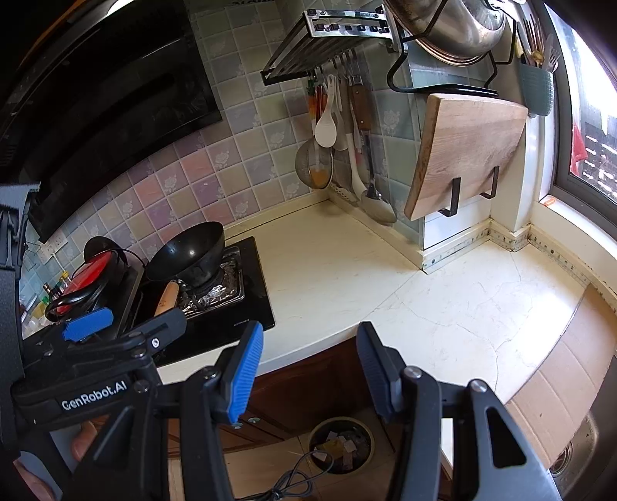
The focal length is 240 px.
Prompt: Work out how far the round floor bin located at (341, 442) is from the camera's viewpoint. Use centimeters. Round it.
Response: 70

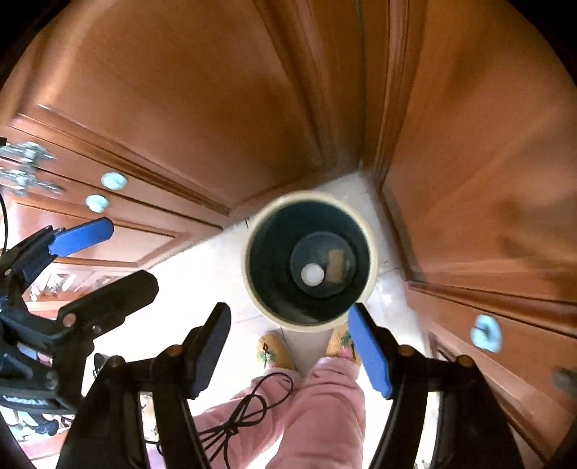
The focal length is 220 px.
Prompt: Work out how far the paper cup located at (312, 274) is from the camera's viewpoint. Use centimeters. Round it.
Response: 53

